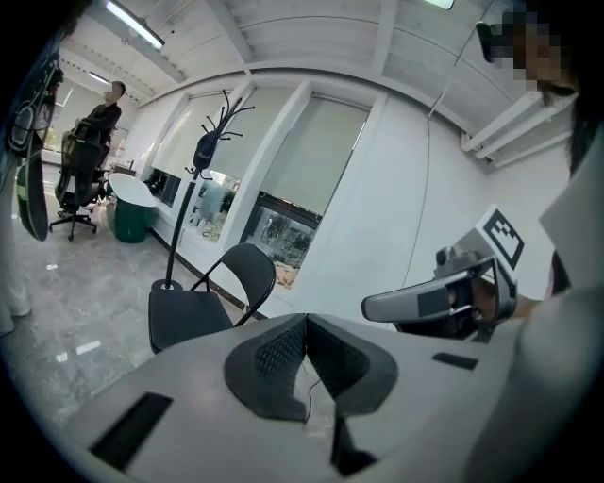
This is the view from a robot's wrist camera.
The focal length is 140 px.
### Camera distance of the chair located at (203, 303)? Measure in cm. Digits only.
66.0

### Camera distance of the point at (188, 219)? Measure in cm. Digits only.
163.0

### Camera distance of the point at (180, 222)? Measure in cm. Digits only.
91.1

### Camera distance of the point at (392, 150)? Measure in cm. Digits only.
104.0

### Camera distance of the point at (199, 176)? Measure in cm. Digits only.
153.3

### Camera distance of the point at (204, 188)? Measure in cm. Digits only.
171.5

